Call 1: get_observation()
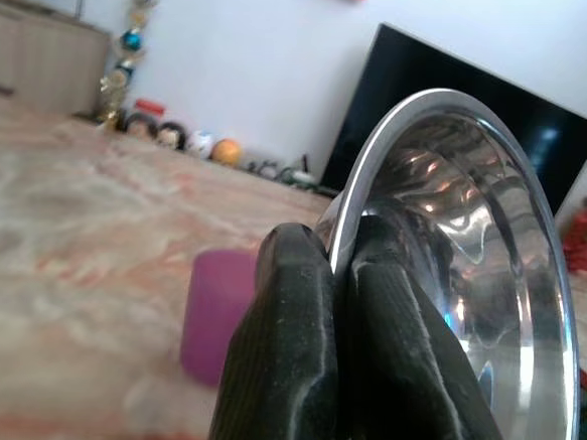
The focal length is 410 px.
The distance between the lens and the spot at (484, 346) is 18.2 centimeters.
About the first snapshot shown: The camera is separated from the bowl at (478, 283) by 18.4 centimeters.
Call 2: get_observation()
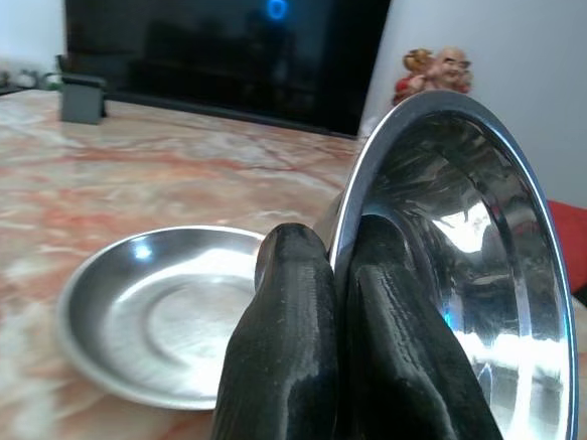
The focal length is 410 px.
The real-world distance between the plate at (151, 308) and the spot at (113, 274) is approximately 3.9 centimeters.
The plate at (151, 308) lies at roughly 30.1 centimeters from the camera.
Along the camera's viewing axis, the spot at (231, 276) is 34.6 centimeters out.
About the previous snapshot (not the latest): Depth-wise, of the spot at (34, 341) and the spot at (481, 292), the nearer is the spot at (481, 292).
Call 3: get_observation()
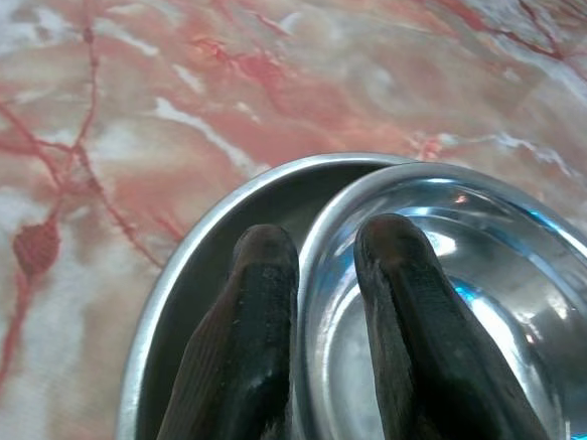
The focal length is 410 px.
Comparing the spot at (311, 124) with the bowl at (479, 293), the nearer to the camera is the bowl at (479, 293).
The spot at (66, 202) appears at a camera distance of 15.8 centimeters.
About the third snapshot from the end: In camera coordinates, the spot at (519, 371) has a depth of 17.6 centimeters.
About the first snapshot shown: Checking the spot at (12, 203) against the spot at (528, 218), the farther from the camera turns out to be the spot at (12, 203).
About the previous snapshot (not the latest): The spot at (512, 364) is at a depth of 17.4 centimeters.
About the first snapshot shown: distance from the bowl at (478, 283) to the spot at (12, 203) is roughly 47.2 centimeters
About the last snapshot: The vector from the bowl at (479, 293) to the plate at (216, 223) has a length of 11.0 centimeters.
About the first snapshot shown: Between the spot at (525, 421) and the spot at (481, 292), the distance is 5.5 centimeters.
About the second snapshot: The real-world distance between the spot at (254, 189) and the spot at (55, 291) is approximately 30.6 centimeters.
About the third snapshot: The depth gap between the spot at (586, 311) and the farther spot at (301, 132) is 7.3 centimeters.
